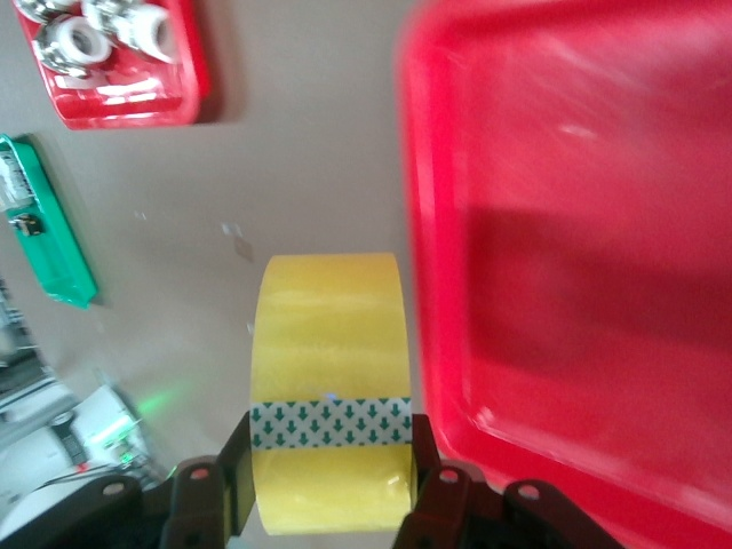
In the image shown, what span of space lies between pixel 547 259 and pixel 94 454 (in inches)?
44.41

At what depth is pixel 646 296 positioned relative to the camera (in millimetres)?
244

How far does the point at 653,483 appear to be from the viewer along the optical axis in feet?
0.943

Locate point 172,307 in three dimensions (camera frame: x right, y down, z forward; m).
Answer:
(-0.294, 0.046, 0.659)

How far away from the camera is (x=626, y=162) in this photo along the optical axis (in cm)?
22.4

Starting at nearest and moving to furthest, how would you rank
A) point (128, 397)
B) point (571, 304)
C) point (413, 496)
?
point (413, 496) → point (571, 304) → point (128, 397)

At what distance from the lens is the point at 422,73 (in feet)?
0.801

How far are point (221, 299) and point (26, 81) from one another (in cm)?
46.9

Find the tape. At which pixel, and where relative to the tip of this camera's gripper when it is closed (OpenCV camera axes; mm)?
(332, 343), offset (0, -39, -30)

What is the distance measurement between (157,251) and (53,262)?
515mm

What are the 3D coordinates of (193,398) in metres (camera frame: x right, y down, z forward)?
(-0.303, 0.212, 0.762)

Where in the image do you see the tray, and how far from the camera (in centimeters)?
(595, 287), 25.9 centimeters

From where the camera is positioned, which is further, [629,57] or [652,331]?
[652,331]

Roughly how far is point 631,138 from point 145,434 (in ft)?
3.869

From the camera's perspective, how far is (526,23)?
21.6cm

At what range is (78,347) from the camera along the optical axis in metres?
1.145

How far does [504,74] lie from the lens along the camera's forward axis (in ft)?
0.797

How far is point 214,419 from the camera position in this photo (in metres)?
0.740

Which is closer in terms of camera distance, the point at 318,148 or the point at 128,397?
the point at 318,148
